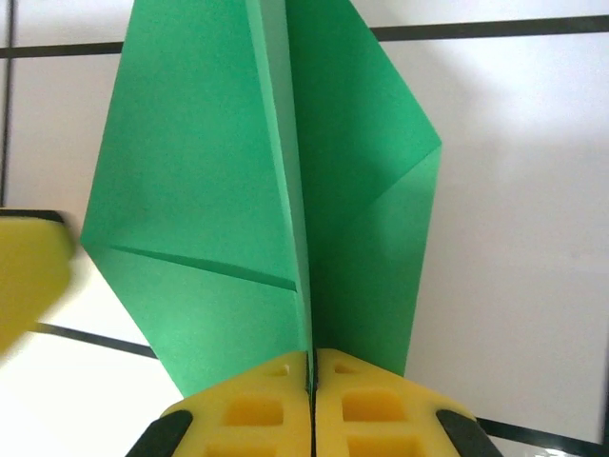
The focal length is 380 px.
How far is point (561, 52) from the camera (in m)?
0.09
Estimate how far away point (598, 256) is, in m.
0.09
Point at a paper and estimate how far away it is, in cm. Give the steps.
Location: (265, 121)
Opposite edges: (90, 197), (432, 197)
Apparent size = 432 - 90 = 342 px
Physical size ≈ 8.6 cm
Distance = focal length × physical size / apparent size = 380 × 8.6 / 342 = 9.6 cm
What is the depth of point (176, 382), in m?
0.11
